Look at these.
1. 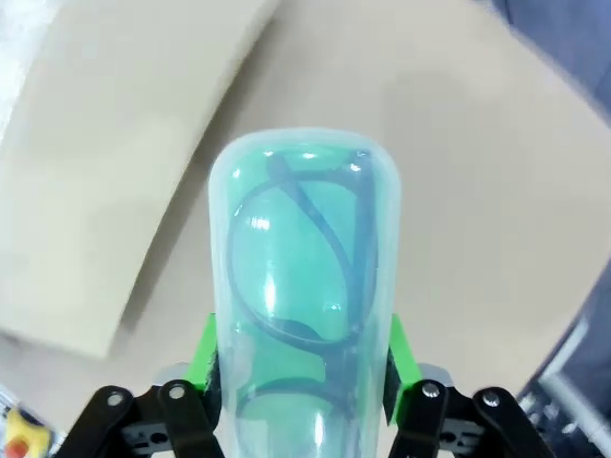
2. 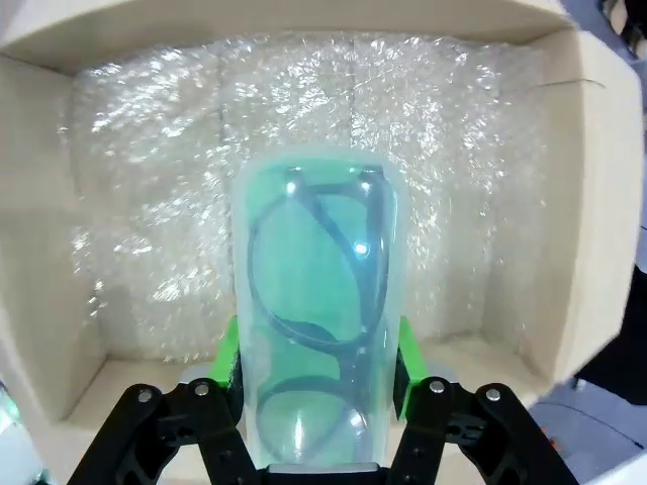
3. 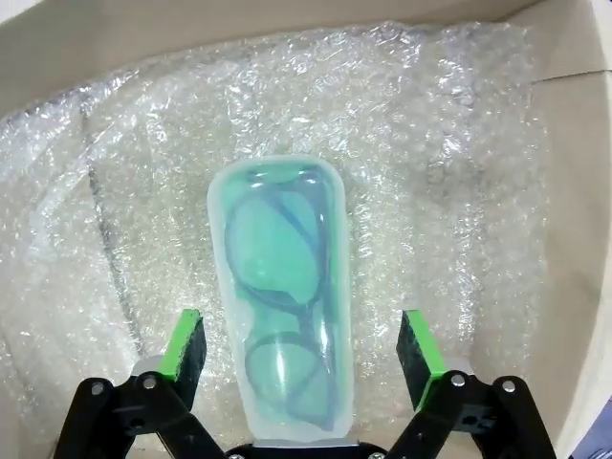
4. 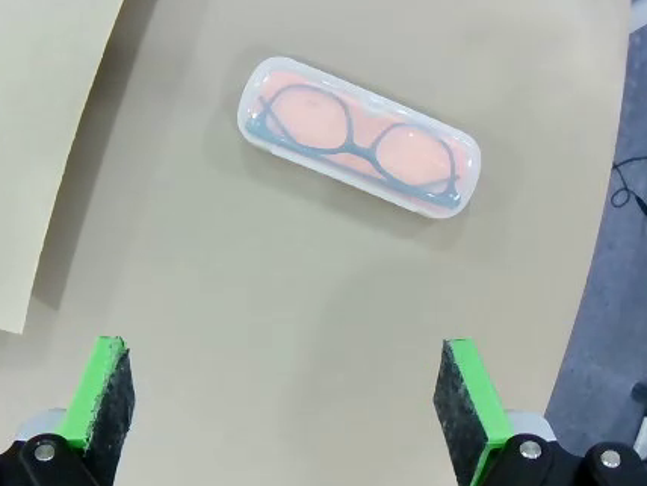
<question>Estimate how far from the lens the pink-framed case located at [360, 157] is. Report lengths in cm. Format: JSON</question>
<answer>{"answer_cm": 35.4}</answer>
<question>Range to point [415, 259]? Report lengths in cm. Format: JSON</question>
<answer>{"answer_cm": 37.3}</answer>
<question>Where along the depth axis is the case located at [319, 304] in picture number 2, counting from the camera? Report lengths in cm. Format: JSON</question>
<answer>{"answer_cm": 12.1}</answer>
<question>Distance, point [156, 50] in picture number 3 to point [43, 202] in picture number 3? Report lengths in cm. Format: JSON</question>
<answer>{"answer_cm": 11.0}</answer>
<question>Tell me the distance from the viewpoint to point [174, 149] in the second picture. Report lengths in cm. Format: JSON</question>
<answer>{"answer_cm": 23.9}</answer>
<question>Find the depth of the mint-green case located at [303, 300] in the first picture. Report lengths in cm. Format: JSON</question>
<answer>{"answer_cm": 11.8}</answer>
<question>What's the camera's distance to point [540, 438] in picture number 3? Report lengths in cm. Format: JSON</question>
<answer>{"answer_cm": 6.3}</answer>
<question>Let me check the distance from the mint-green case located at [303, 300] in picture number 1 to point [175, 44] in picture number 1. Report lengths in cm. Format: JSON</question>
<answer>{"answer_cm": 19.6}</answer>
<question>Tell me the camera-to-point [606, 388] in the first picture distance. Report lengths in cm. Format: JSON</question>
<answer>{"answer_cm": 133.6}</answer>
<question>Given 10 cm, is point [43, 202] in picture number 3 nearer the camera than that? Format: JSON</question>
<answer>{"answer": false}</answer>
